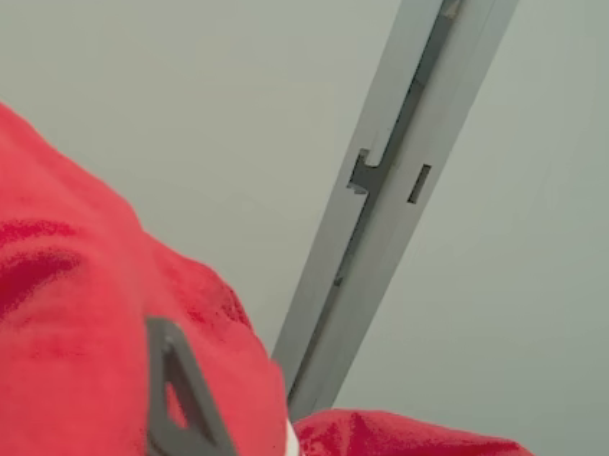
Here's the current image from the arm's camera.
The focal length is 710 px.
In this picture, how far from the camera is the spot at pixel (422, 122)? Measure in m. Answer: 0.648 metres
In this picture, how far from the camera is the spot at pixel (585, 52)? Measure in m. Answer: 0.652 metres
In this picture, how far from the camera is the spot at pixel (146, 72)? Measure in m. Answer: 0.565 metres
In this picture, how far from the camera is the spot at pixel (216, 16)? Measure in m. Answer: 0.564 metres
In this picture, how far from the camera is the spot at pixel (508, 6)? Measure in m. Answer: 0.624 metres
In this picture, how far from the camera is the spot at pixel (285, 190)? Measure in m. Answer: 0.637 metres
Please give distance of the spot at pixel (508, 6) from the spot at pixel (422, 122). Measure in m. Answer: 0.106 metres
